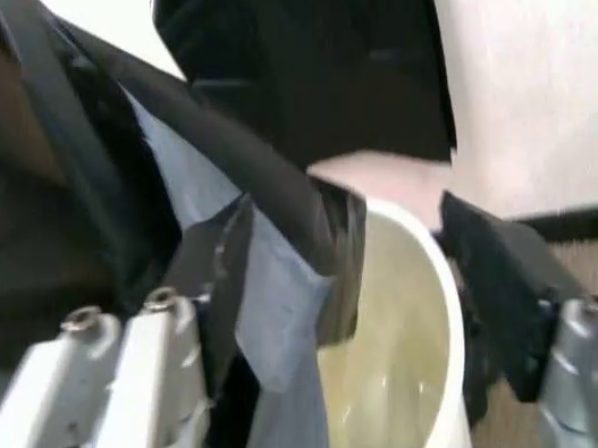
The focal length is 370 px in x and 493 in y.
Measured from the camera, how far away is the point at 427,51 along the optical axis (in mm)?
375

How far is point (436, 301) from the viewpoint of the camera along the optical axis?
13.20 inches

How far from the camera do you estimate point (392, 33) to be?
14.92 inches

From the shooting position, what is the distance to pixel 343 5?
0.38 metres

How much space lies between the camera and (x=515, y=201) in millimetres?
520

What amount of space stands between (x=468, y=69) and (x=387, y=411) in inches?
13.72

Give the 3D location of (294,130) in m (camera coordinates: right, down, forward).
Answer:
(-0.007, -0.096, 0.505)

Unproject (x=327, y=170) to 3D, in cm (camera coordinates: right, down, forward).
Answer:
(4.2, -6.2, 56.4)

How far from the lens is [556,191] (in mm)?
492

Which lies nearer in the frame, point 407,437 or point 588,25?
point 588,25

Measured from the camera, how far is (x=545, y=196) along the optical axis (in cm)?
50.2

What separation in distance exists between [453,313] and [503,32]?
0.847 feet

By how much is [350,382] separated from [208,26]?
401 millimetres

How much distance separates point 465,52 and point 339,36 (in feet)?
0.48

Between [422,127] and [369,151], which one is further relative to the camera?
[369,151]

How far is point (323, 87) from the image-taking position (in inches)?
17.84

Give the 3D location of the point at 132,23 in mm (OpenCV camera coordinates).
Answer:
(-230, -208, 506)

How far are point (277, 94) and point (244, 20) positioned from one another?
0.08 metres

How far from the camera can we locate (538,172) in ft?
1.59

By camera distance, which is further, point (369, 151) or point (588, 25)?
point (369, 151)

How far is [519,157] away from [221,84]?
394mm
